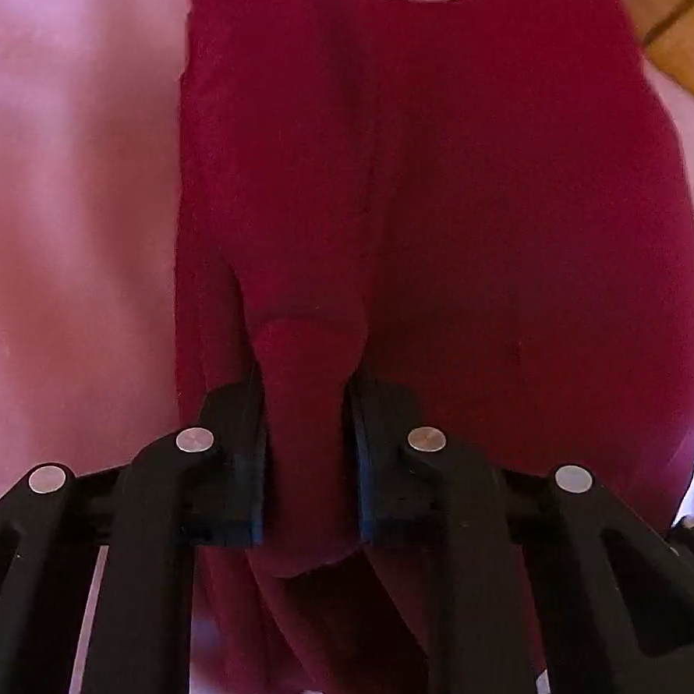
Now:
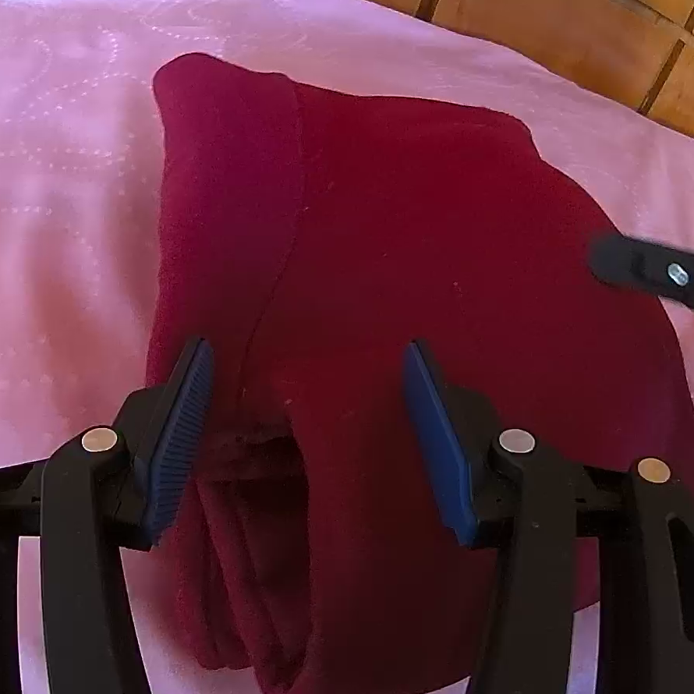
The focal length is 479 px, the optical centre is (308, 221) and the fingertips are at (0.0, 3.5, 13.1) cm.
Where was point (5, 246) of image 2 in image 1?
out of view
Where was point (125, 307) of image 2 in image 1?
[106, 284]
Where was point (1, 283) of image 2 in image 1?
out of view
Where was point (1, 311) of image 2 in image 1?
out of view
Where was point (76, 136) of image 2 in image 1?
[29, 12]
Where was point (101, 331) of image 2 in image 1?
[80, 324]
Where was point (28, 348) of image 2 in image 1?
out of view
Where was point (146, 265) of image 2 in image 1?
[130, 217]
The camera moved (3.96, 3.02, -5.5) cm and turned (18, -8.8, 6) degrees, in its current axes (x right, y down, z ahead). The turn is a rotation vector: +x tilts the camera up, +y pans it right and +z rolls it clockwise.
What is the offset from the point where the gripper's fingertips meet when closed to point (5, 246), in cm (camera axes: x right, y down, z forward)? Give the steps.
Match in image 1: out of view, so can't triangulate
Depth by eye ≈ 18.6 cm
Right of the camera ≈ -13.8 cm
Down from the camera ≈ 1.2 cm
Offset = (right, down, depth) - fingertips = (-13.8, 1.2, 18.6) - (0.0, 3.5, 13.1) = (-13.8, -2.3, 5.5) cm
Between the fingers? no
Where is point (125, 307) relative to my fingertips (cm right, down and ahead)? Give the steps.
Match in image 1: (106, 284)
Lens distortion: noticeable, but triangulation still works here
Without the rotation = (106, 284) rotated by (-18, 8.8, -6) degrees = (189, 460)
Shift in y = 460 - 307 = 153 px
Pixels from centre = 460 - 221 = 239 px
Depth = (focal length * move down - pixels from centre * move ahead) / shift = (479 * 3.02 - 239 * (-5.5)) / 153 = (1446.58 - (-1314.5)) / 153 = 2761.08 / 153 = 18.0 cm
Right of the camera ≈ -7.3 cm
Down from the camera ≈ 3.5 cm
Offset = (right, down, depth) - fingertips = (-7.3, 3.5, 18.0) - (0.0, 3.5, 13.1) = (-7.3, 0.0, 4.9) cm
Between the fingers? no
